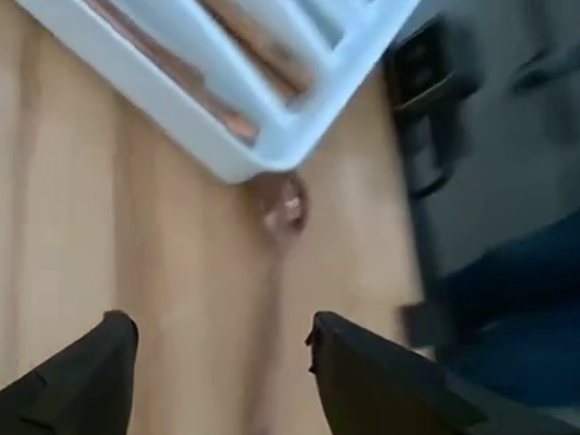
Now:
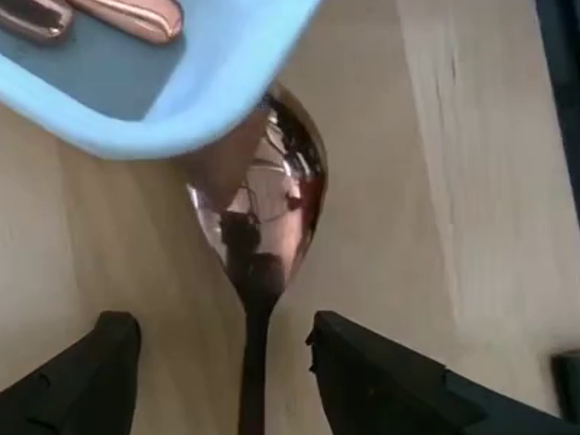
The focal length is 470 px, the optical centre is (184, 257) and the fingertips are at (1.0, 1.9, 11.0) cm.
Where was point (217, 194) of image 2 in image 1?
[268, 206]
